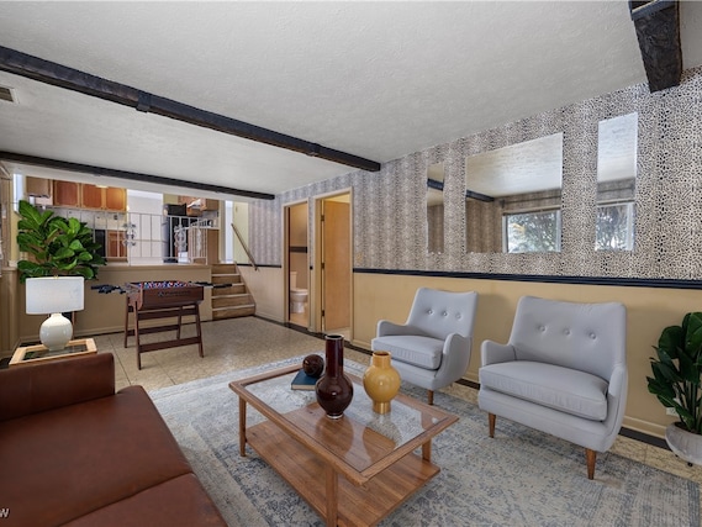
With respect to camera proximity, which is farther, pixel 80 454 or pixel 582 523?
pixel 582 523

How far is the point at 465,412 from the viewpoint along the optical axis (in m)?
2.59

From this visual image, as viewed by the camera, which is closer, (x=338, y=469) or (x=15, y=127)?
(x=338, y=469)

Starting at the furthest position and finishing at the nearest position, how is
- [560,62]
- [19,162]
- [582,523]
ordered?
[19,162] > [560,62] > [582,523]

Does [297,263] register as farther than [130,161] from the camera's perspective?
Yes

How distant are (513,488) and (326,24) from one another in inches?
102

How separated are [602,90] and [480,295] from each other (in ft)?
5.96

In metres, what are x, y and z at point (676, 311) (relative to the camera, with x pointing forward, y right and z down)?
(2.25, 2.12, 0.31)

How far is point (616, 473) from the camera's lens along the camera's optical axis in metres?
1.90

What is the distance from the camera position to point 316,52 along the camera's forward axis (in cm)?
191

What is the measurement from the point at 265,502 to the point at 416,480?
0.74 meters

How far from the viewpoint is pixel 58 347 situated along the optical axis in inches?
87.8

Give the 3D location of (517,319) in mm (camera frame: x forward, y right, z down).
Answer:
(2554, 1256, 421)

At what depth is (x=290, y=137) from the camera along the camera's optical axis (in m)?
3.26

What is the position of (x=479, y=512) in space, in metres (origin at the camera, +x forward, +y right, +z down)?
(1.57, 0.60, 1.17)

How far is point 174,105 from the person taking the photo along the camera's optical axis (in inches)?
96.7

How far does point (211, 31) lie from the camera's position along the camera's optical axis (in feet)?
5.59

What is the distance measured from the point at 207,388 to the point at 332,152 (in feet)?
8.88

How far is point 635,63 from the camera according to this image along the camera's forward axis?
2.11 m

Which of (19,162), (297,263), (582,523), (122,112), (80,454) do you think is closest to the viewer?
(80,454)

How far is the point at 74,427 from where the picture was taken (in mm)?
1360

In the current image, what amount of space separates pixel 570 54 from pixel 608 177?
3.20ft

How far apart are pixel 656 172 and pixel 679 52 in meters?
0.75
